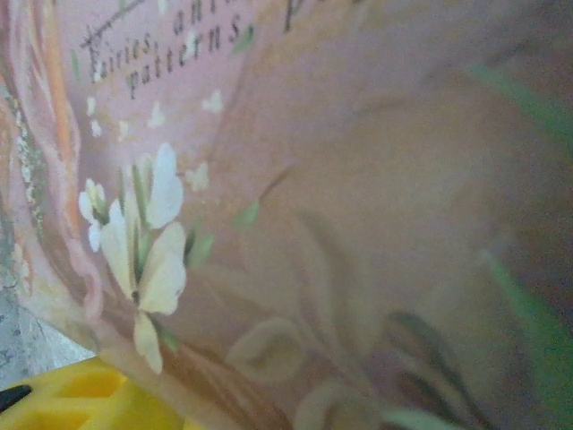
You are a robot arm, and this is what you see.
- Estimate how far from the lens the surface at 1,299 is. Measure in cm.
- About 55 centimetres from the camera.
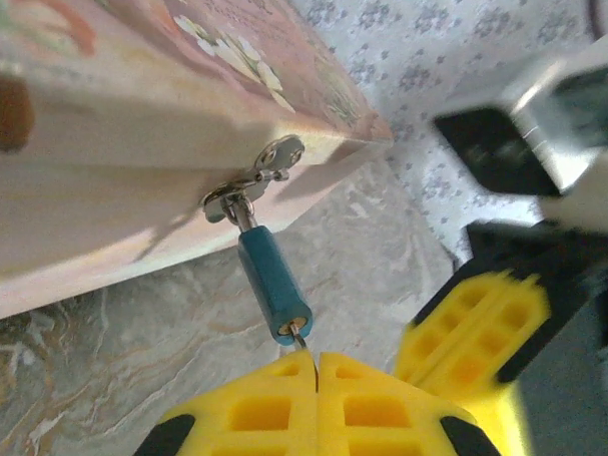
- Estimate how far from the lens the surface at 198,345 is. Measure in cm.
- About 18 centimetres from the camera.
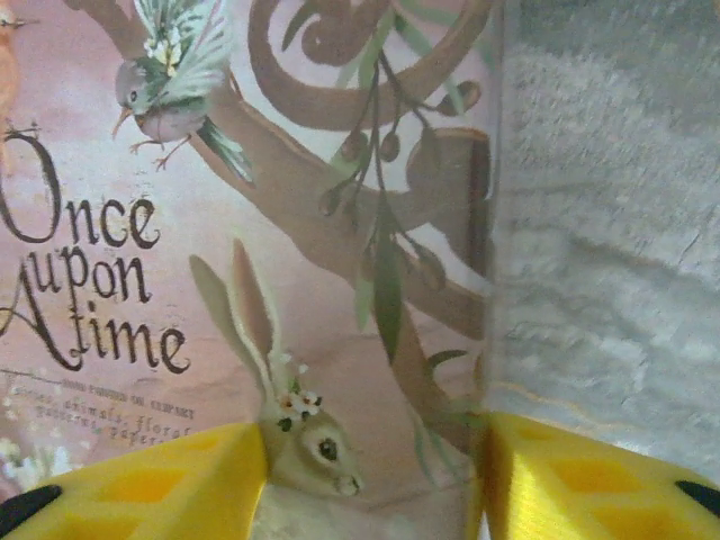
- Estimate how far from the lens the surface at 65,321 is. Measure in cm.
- About 11 centimetres from the camera.
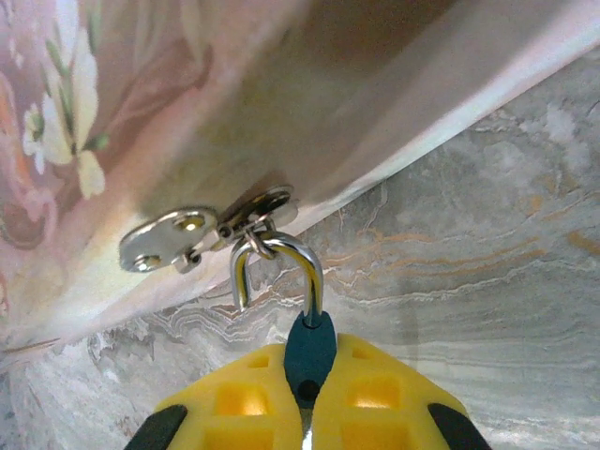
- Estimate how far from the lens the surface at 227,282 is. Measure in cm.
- About 17 centimetres from the camera.
